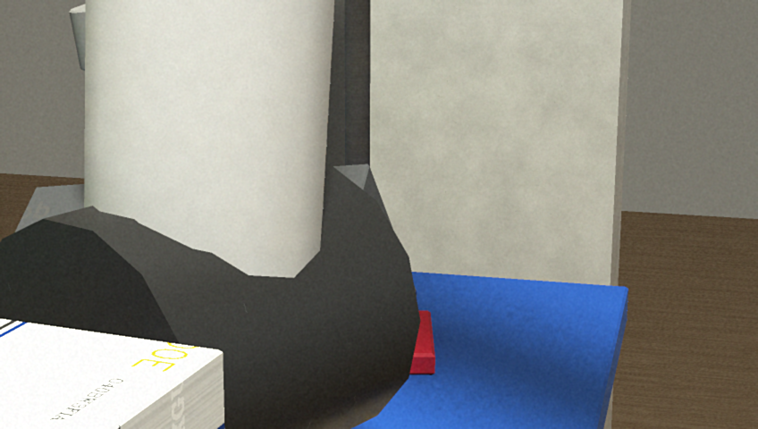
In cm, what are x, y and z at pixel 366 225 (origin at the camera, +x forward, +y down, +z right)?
(52.9, 0.4, -0.4)

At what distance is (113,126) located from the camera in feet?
1.555

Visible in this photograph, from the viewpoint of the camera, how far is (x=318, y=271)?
50.3 cm

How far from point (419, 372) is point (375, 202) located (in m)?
0.440

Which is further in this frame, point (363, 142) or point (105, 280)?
point (363, 142)

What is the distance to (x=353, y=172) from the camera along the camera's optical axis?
702mm

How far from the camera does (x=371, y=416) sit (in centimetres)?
55.5

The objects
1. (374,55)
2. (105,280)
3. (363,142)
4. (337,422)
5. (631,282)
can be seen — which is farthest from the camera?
(631,282)

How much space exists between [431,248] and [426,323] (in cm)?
96.9

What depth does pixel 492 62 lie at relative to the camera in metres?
1.906

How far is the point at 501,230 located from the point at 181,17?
5.000ft

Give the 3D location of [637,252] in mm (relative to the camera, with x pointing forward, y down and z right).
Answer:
(4510, 112, 765)

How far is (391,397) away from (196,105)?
14.8 cm

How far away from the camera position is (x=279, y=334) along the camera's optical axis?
483 millimetres

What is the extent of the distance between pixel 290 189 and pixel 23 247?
0.088m

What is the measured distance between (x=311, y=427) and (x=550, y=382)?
18.39 inches

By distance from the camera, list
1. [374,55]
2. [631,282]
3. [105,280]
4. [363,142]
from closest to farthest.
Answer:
[105,280] < [363,142] < [374,55] < [631,282]

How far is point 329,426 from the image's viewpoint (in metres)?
0.525

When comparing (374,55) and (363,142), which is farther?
(374,55)

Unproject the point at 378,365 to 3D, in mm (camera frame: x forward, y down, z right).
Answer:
(526, 52, 0)

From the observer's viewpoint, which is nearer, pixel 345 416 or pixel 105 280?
pixel 105 280

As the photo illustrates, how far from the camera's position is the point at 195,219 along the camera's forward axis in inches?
18.57

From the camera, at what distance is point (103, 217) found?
47.9 cm
